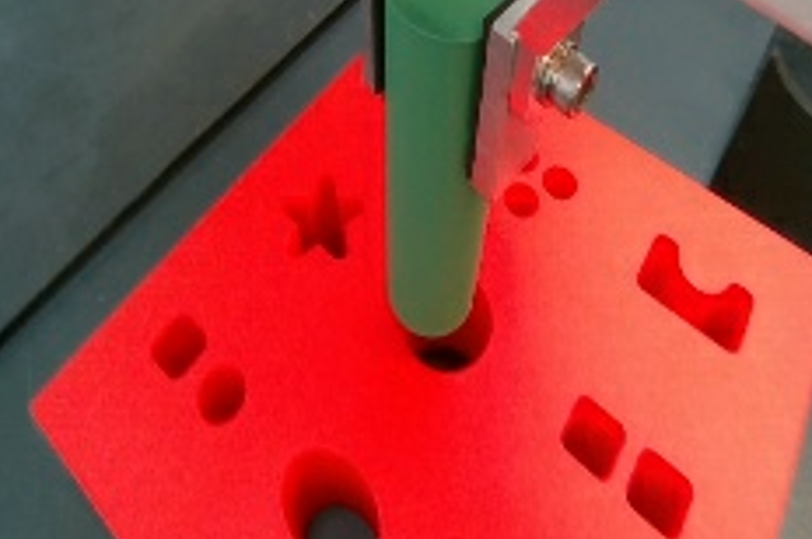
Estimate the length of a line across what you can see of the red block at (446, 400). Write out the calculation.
Real size ≈ 25.7 cm
Opposite edges: (102, 326), (794, 475)
Size in pixels = sqrt((794 - 102)^2 + (475 - 326)^2) = 708 px
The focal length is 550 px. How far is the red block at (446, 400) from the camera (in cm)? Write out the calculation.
Distance = focal length * real size / size in pixels = 550 * 25.7 / 708 = 20.0 cm
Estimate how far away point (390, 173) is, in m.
0.155
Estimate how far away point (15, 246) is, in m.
0.270
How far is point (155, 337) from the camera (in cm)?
21.3
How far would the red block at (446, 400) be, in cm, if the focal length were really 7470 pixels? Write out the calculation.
Distance = focal length * real size / size in pixels = 7470 * 25.7 / 708 = 271.2 cm
